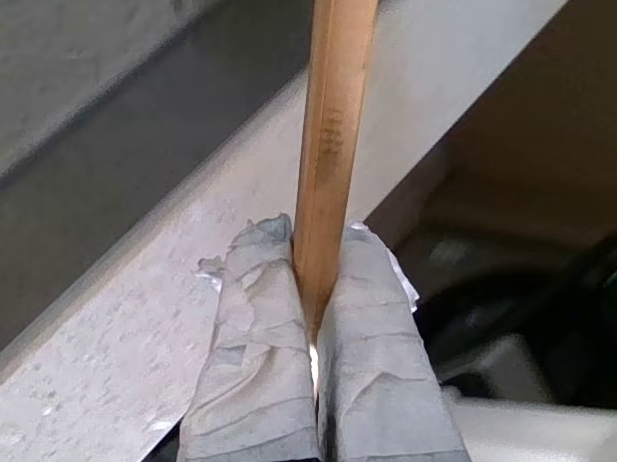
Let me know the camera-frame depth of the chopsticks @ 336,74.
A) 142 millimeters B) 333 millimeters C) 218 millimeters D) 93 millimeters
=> D) 93 millimeters
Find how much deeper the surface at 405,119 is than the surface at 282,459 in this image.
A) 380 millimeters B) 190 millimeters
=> A) 380 millimeters
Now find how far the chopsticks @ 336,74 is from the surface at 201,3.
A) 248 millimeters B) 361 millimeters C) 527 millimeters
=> C) 527 millimeters
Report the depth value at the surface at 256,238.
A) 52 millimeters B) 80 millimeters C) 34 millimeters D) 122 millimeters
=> D) 122 millimeters
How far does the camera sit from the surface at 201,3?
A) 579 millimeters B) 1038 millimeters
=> A) 579 millimeters
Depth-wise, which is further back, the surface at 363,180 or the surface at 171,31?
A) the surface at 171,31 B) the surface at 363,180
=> A) the surface at 171,31
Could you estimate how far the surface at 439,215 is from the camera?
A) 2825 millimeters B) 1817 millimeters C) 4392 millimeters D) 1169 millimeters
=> B) 1817 millimeters
